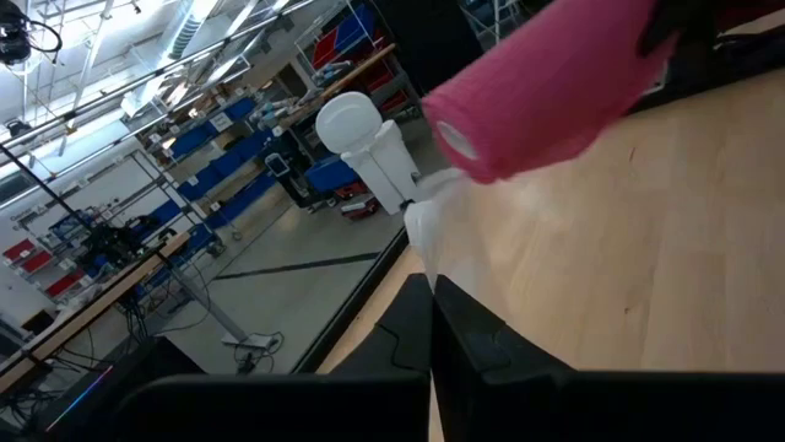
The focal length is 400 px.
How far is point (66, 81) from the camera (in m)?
4.297
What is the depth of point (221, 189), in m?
5.168
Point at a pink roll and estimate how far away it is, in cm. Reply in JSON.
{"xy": [521, 111], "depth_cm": 13.3}
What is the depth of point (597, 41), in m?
0.135
